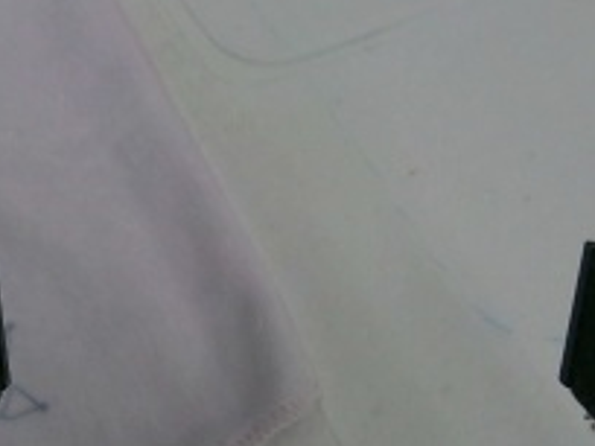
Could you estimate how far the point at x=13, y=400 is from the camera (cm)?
17.0 cm
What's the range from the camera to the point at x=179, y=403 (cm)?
17.8 cm
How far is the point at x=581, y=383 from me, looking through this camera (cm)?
9.9 cm
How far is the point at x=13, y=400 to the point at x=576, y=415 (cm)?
16.7 cm
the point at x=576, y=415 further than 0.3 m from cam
Nope
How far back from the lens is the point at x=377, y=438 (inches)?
7.3 in
